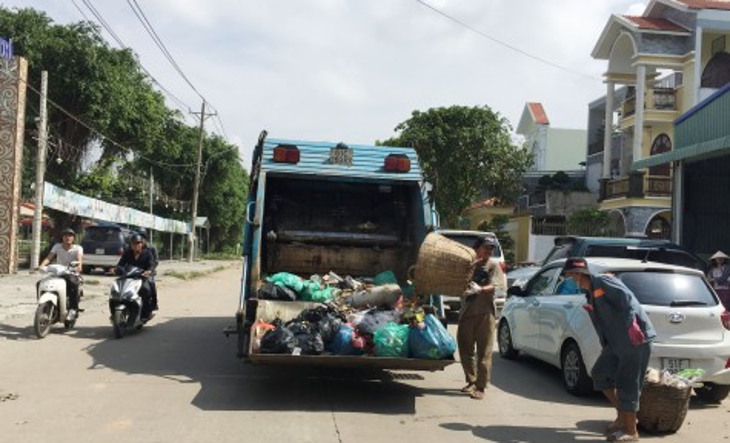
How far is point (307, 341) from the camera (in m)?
7.004
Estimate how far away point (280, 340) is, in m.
6.957
